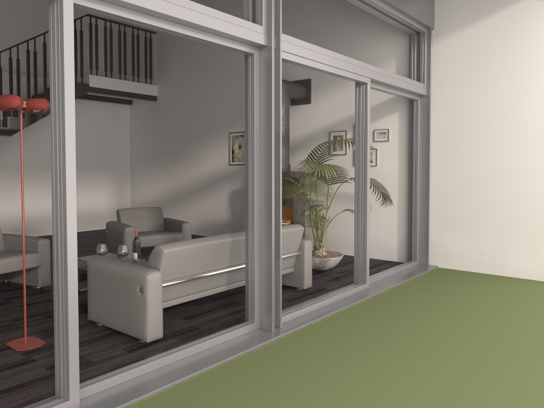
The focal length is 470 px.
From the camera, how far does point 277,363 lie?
311cm

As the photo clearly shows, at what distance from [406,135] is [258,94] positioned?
3.30 metres

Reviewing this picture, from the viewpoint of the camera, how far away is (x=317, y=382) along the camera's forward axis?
2826 millimetres

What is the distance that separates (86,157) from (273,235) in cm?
719

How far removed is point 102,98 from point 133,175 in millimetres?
1770

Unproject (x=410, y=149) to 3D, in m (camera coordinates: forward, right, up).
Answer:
(6.21, 1.83, 0.48)

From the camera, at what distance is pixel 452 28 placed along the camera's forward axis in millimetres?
5918

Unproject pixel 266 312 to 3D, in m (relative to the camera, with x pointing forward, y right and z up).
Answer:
(3.68, -0.04, -0.99)

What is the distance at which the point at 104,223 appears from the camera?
10.0m

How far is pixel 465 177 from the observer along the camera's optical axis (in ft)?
19.3

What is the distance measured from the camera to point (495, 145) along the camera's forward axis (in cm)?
563

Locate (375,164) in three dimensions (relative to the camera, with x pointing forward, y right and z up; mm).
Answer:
(6633, 1456, 293)

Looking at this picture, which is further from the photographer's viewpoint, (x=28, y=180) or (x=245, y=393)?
(x=28, y=180)

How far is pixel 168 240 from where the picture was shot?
20.6 ft

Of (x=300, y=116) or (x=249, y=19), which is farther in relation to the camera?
(x=300, y=116)

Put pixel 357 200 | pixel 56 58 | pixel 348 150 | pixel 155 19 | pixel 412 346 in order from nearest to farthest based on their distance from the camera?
pixel 56 58
pixel 155 19
pixel 412 346
pixel 357 200
pixel 348 150

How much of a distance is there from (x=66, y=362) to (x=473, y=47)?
18.1ft

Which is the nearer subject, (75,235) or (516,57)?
(75,235)

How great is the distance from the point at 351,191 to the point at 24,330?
4672mm

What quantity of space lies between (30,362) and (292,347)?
178cm

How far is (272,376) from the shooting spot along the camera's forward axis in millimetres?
2907

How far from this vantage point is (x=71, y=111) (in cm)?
242

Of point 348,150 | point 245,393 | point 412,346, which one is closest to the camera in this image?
point 245,393
